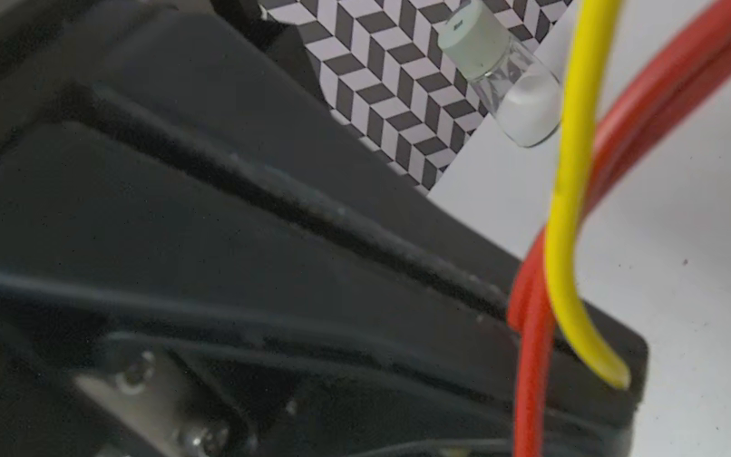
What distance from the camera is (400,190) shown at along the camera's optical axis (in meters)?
0.087

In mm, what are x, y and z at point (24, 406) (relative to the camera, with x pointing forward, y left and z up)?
(99, 46, -24)

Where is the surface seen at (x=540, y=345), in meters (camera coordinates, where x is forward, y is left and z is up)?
(0.069, -0.021, -0.013)

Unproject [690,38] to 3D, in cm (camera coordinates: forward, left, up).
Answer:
(5.1, -3.0, 1.6)

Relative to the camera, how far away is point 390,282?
0.267 feet

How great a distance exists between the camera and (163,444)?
108 millimetres

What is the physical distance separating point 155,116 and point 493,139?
56.8cm

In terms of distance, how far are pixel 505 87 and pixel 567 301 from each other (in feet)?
1.616

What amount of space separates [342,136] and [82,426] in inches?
2.32

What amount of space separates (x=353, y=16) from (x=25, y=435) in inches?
22.99

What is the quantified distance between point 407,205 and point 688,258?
355mm

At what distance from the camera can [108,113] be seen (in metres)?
0.091

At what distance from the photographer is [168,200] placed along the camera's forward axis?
0.083 meters

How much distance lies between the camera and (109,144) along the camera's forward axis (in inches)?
3.39

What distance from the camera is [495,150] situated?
61.1 cm

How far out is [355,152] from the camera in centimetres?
8.9

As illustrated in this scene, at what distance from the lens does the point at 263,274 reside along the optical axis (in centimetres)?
8.0

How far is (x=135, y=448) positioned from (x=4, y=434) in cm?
1.9
